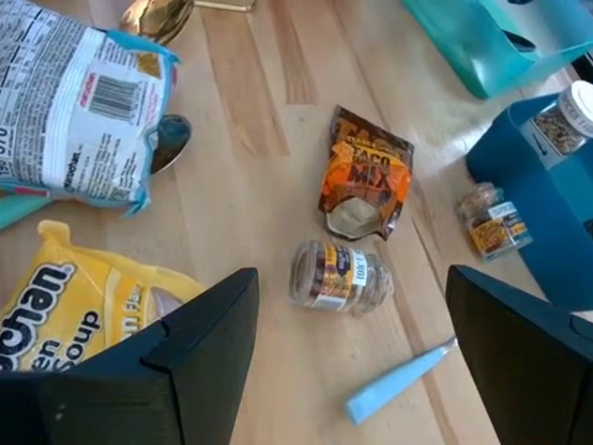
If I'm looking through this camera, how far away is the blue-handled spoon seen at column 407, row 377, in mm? 258
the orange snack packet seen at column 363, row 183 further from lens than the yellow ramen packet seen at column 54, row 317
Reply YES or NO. YES
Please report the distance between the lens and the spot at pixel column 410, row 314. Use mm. 288
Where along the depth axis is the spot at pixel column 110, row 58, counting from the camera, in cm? 24.5
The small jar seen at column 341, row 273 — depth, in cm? 23.9
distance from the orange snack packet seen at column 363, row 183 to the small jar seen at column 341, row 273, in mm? 80
